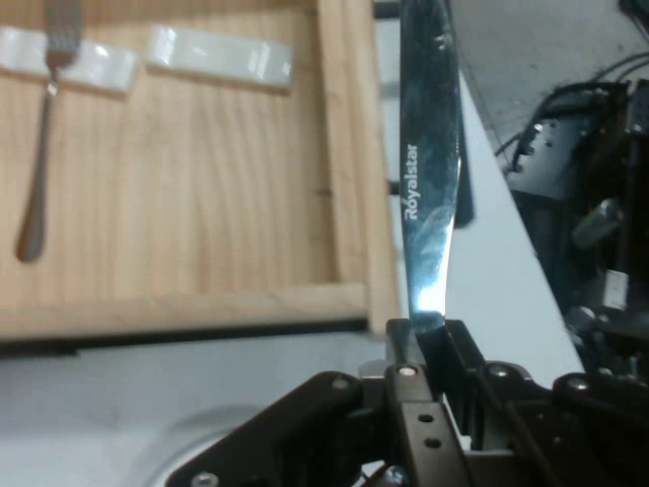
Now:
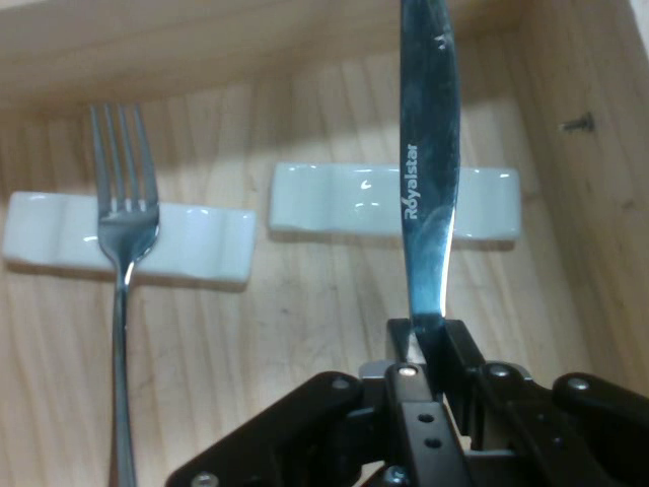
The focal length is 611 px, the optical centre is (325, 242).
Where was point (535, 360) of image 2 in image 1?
[287, 158]
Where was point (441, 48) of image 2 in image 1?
moved
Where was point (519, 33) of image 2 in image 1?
out of view
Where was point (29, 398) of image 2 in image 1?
out of view
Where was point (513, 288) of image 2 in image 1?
[284, 117]
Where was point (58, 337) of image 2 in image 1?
[10, 113]
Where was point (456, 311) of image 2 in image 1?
[248, 126]
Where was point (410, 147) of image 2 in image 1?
moved
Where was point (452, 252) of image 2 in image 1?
[253, 92]
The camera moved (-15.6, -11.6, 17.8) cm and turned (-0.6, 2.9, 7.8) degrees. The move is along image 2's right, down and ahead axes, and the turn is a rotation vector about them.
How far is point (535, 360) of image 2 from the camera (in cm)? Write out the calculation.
Same point in image 1: (287, 158)
Lens distortion: small
Corrected for the turn = (287, 158) rotated by (0.6, -2.9, -7.8) degrees = (244, 159)
Disparity in x = 244 − 535 = -291 px
Pixels from centre = 244 − 325 = -81 px
Depth = (focal length × move right − pixels from centre × move ahead) / disparity = (611 × (-15.6) − (-81) × 17.8) / (-291) = (-9531.6 − (-1441.8)) / (-291) = -8089.8 / (-291) = 27.8 cm
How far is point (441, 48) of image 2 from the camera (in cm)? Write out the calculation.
Same point in image 1: it moved, so can't triangulate
Depth ≈ 17.6 cm
